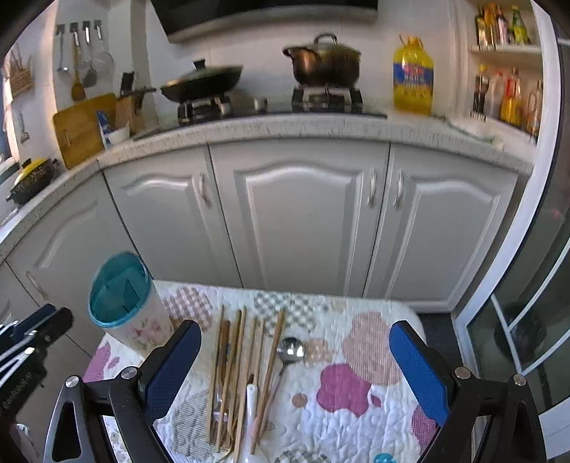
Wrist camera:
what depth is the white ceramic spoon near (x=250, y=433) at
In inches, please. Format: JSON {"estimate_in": 8.3}
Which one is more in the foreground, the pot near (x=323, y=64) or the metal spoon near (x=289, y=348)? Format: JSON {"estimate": "metal spoon"}
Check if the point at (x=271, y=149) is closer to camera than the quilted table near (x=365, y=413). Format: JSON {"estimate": false}
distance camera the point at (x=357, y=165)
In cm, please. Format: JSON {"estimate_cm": 53.4}
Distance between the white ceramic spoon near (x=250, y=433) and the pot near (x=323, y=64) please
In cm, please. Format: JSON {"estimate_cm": 84.7}
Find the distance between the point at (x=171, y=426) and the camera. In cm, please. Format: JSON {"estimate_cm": 21.3}
